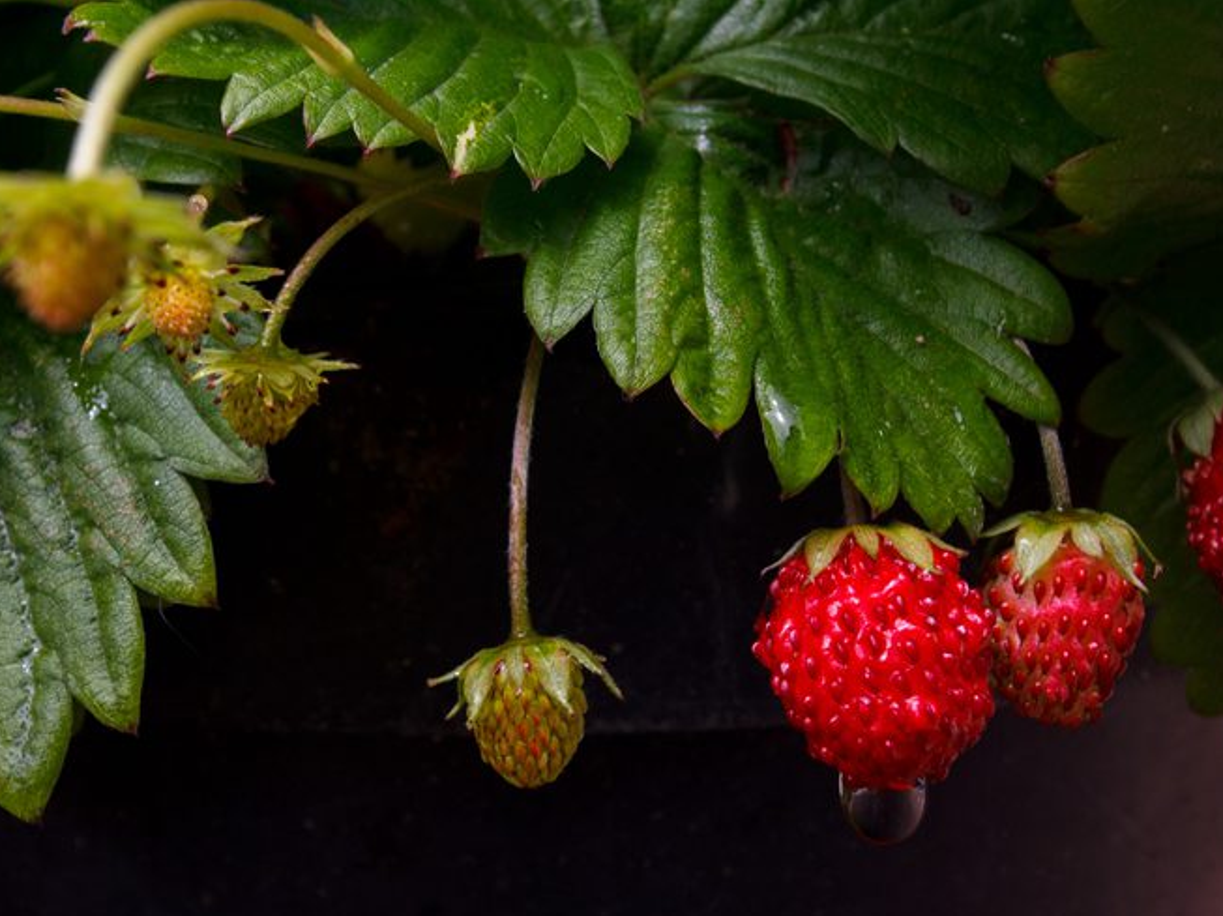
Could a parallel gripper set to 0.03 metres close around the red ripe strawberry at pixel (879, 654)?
yep

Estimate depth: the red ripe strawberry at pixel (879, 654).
0.160 metres or so.

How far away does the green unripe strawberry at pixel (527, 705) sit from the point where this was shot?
0.164 metres, roughly.

